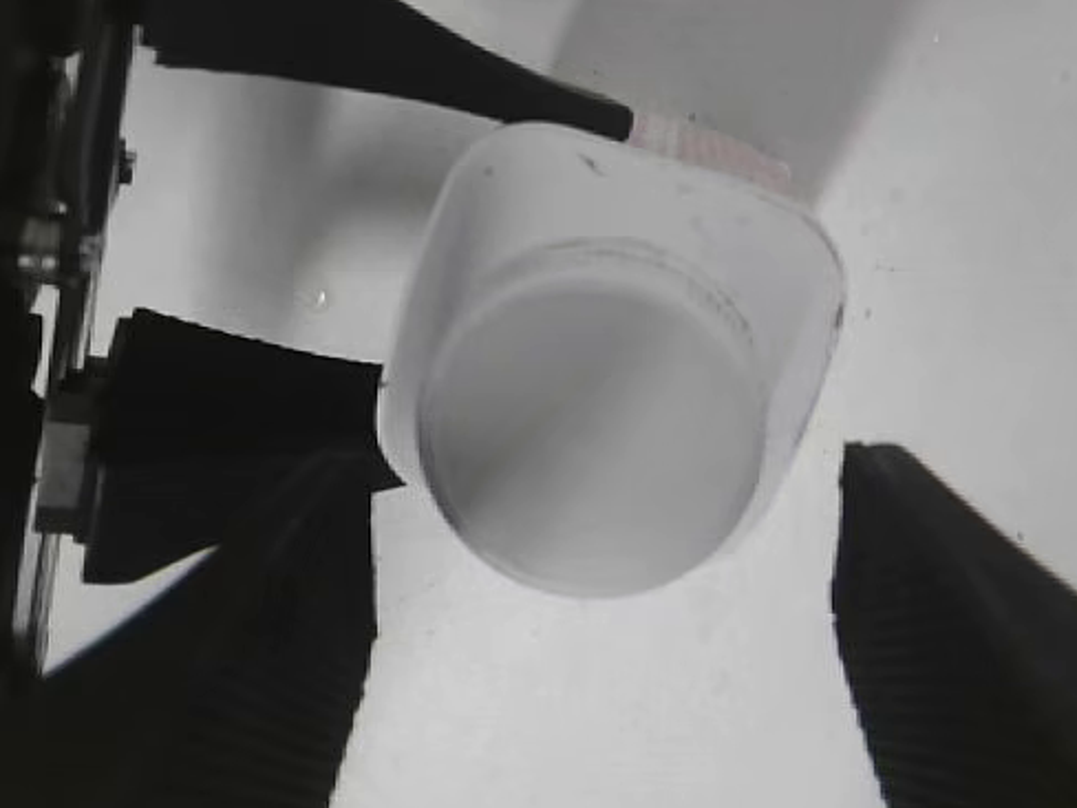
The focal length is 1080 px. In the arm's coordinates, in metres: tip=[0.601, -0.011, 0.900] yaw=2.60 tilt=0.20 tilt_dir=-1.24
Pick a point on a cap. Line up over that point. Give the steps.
Cap: at (588, 431)
Where the gripper would land: (606, 526)
Error right in the image ≈ -0.002 m
Error up in the image ≈ 0.011 m
Image right, in the arm's axes = (cos(yaw), sin(yaw)) = (cos(2.60), sin(2.60)) = (-0.857, 0.516)
Image up, in the arm's axes = (-sin(yaw), cos(yaw)) = (-0.516, -0.857)
Move = error right × image right + error up × image up = -0.002 × (-0.857, 0.516) + 0.011 × (-0.516, -0.857) = (-0.004, -0.010) m
Target = tip + move = (0.601, -0.011) + (-0.004, -0.010) = (0.597, -0.021) m
Length of the move = √((-0.004)² + (-0.010)²) = 0.011 m
Lined up before moving (within 0.02 m)? 0.011 < 0.02, so yes
